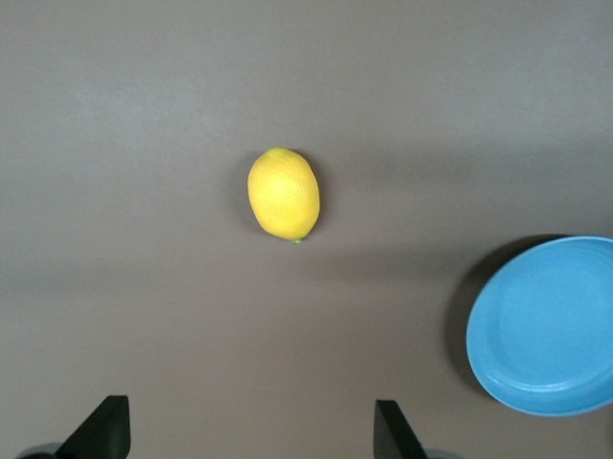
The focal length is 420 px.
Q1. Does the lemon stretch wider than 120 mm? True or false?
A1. false

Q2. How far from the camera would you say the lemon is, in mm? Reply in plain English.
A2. The range from the camera to the lemon is 366 mm.

